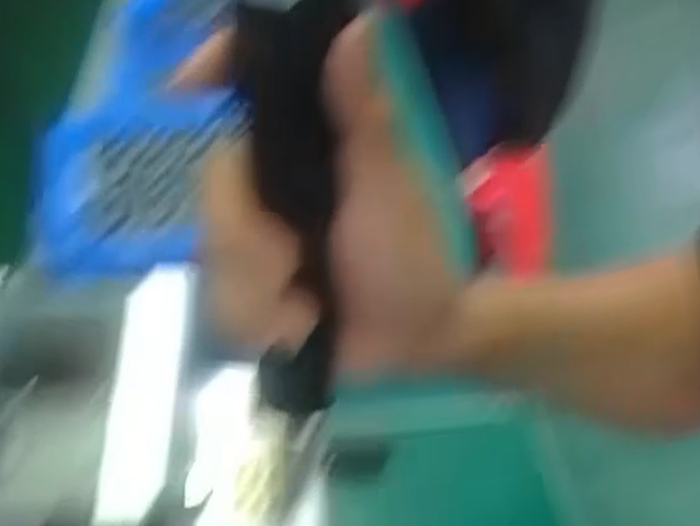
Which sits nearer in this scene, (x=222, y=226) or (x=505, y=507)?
(x=222, y=226)

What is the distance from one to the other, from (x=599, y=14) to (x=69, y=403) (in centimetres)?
150.5

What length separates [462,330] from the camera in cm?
32.4

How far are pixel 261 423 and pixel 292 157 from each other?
0.14 m

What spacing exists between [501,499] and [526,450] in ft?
0.11

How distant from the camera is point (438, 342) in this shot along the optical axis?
0.32 metres

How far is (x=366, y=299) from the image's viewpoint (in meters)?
0.29

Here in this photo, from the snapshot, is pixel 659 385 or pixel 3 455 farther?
pixel 659 385

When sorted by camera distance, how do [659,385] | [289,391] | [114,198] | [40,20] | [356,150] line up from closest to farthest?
[356,150] → [289,391] → [659,385] → [114,198] → [40,20]

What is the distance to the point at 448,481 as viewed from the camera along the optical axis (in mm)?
445

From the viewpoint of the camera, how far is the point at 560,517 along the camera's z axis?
47.4cm

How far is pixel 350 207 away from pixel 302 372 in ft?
0.24

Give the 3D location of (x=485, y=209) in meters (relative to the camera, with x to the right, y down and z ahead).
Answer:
(0.238, -0.093, 1.412)

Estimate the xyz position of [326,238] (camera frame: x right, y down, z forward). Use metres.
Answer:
(-0.008, -0.008, 0.272)

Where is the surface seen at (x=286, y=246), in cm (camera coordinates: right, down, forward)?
(-2.1, -0.6, 27.0)

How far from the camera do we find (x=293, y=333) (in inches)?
11.43

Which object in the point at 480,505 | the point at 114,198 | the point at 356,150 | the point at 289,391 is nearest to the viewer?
the point at 356,150

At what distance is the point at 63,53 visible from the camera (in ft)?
3.37

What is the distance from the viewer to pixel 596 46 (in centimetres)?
164.6

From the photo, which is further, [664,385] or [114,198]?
[114,198]

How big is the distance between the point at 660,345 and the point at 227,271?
22.4cm

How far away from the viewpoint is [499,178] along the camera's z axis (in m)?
1.41

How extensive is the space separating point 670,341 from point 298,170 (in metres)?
0.23
